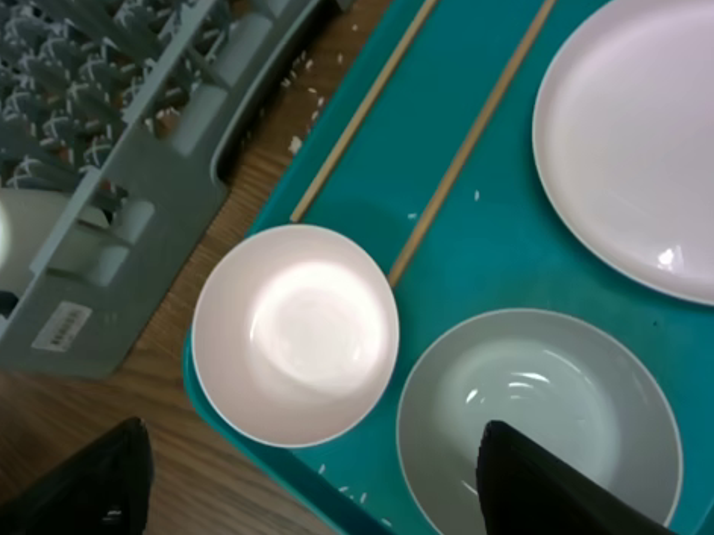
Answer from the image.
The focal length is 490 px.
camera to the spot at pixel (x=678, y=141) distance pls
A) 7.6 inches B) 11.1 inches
B)
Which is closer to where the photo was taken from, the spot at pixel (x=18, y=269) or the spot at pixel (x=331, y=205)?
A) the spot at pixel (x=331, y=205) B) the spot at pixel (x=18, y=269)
B)
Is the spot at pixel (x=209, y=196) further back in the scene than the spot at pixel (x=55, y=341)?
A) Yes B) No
A)
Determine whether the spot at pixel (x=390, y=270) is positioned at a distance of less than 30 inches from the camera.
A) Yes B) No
A)
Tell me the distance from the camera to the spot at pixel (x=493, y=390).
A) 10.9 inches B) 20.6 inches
A)
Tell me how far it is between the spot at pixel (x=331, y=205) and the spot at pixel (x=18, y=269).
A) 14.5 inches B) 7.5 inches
B)
